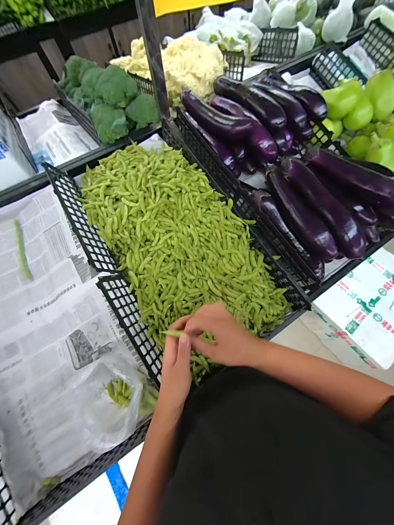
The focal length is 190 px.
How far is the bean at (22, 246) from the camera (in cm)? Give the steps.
Edge pixels: (14, 219), (28, 280)
Real span ≈ 19.5 cm
Apparent span = √((28 − 14)² + (280 − 219)²) = 63 px
Distance = focal length × real span ÷ apparent span = 190 × 19.5 ÷ 63 = 58.8 cm
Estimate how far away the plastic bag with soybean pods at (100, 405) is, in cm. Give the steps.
Edge pixels: (106, 355), (106, 452)
Real span ≈ 22.8 cm
Apparent span = 452 − 355 = 97 px
Distance = focal length × real span ÷ apparent span = 190 × 22.8 ÷ 97 = 44.7 cm
